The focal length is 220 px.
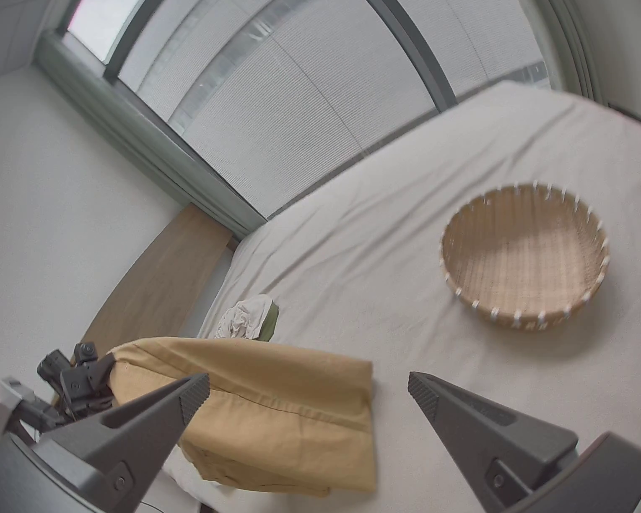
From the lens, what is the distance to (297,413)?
9.75 inches

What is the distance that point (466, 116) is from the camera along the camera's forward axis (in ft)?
2.440

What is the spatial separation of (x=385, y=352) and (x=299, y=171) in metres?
1.232

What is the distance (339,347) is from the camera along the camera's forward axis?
1.506 ft

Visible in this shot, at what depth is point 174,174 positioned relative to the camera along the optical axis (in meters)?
1.200

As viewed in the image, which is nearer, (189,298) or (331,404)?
(331,404)

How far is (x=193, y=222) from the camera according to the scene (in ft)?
4.351

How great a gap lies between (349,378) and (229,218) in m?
1.414

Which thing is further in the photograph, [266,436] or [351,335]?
[351,335]

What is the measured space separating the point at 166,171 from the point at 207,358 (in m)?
1.462

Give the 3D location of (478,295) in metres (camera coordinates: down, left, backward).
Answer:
(0.064, -0.274, -0.327)

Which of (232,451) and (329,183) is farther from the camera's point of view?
(329,183)

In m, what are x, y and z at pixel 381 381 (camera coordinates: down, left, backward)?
(0.223, -0.112, -0.352)

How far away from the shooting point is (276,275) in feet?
2.806

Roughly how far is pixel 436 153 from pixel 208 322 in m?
1.266

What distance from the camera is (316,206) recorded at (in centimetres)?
108.0

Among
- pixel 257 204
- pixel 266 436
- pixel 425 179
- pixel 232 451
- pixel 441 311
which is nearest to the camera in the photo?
pixel 232 451

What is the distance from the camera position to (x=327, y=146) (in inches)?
48.70

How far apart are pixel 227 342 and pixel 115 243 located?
121.3 centimetres

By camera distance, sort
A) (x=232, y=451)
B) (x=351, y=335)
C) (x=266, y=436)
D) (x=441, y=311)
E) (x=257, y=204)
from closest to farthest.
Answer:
(x=232, y=451) < (x=266, y=436) < (x=441, y=311) < (x=351, y=335) < (x=257, y=204)

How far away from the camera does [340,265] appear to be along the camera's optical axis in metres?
0.645

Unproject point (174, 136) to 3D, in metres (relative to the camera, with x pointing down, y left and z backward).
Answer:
(-0.815, 0.961, -1.165)

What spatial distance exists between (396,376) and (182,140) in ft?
5.599
